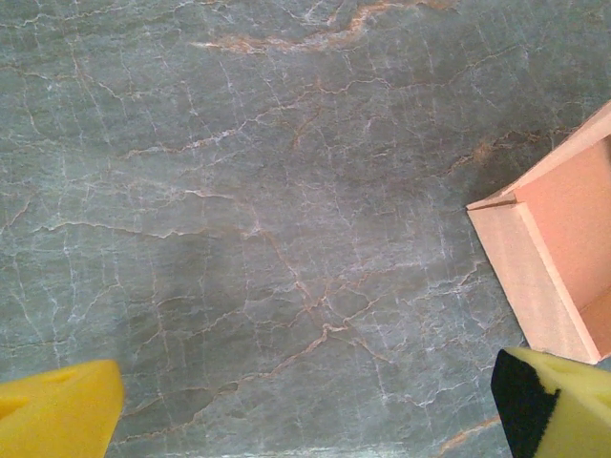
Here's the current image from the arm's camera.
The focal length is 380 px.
Q1. If I'm looking through this camera, how far away is point (308,81) (cm)? Tell me briefly.
A1. Around 21.3 cm.

Q2. If I'm looking through this camera, how far away is point (284,219) (cm)? Tell me briefly.
A2. Around 20.4 cm.

Q3. If I'm looking through this camera, how far away is point (193,120) (cm)? Tell me briefly.
A3. Around 19.4 cm.

